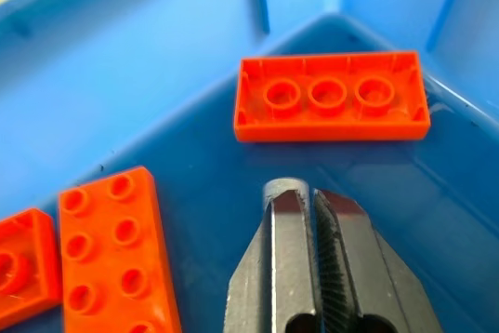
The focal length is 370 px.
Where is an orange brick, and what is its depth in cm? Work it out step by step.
Location: (120, 306)
Opposite edges: (64, 288), (168, 268)
Span in the image = sqrt((168 - 64)**2 + (288 - 268)**2) = 106 px
Real span ~ 3.0 cm
Distance from the camera = focal length * real span / span in the image = 370 * 3.0 / 106 = 10.5 cm
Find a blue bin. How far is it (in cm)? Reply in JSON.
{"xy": [103, 75], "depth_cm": 11.4}
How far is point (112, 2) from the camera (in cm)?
10.2
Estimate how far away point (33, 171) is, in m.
0.118
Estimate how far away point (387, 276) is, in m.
0.064
